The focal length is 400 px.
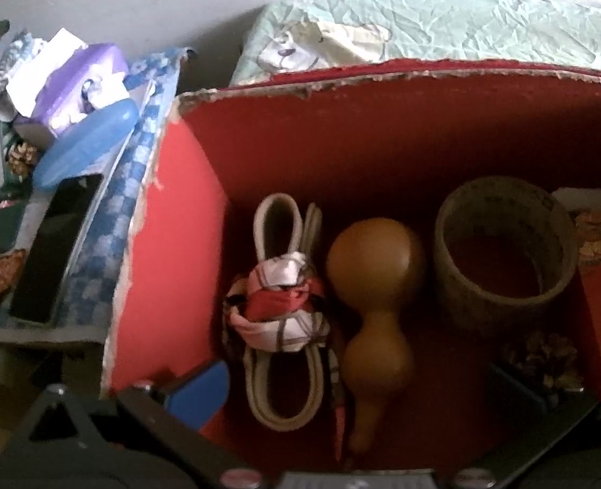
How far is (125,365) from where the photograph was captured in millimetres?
124

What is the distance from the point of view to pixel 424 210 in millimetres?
251

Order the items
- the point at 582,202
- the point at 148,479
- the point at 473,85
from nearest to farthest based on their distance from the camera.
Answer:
the point at 148,479, the point at 473,85, the point at 582,202

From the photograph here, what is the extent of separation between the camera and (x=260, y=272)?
0.209 metres

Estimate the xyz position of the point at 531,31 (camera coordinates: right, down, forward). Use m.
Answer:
(0.274, -0.274, 0.382)

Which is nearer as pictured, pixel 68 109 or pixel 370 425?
pixel 370 425

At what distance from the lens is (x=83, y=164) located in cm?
39.6

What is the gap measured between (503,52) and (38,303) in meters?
0.542

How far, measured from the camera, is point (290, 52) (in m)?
0.415

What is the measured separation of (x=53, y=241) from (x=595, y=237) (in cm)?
45.6

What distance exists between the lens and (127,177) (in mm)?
377

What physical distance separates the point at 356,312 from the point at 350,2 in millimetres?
440

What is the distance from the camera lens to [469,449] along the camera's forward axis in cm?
18.1

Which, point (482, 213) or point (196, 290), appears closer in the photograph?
point (196, 290)

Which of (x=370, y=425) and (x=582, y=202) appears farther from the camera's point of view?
(x=582, y=202)

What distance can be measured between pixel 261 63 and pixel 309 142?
0.253 meters

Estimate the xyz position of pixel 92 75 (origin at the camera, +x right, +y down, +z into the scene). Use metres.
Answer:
(-0.274, -0.216, 0.427)

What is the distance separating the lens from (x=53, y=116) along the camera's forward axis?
0.394 meters

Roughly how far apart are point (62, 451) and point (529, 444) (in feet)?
0.302

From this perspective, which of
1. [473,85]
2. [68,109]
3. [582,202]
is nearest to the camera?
[473,85]

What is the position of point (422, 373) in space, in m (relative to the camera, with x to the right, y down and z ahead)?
(0.068, 0.072, 0.208)

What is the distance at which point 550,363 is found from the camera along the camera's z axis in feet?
0.541

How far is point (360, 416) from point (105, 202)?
1.032ft
